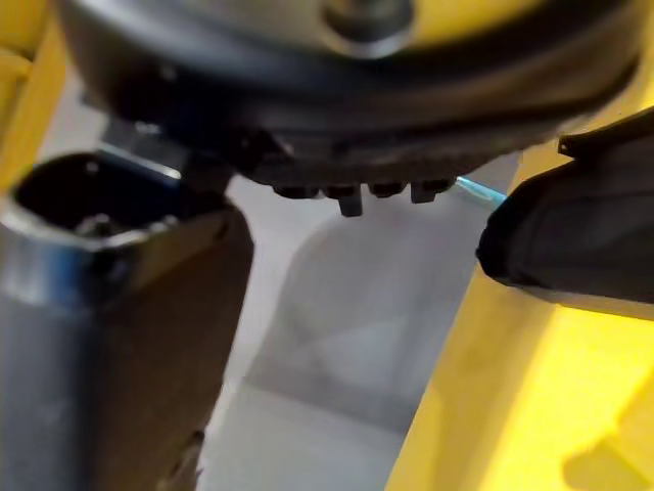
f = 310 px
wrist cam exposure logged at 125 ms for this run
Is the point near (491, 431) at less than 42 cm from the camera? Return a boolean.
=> true
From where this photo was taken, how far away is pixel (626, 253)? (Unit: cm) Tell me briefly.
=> Maybe 18.2 cm.
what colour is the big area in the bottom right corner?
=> It's bright yellow.
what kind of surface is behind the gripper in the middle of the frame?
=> It's a plain, smooth grey surface with a shadow across it.
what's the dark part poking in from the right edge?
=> It looks like a black gripper finger or jaw.
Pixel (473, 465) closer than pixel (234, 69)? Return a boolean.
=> false
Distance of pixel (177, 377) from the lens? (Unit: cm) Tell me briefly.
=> About 6.0 cm.
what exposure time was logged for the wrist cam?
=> 125 ms
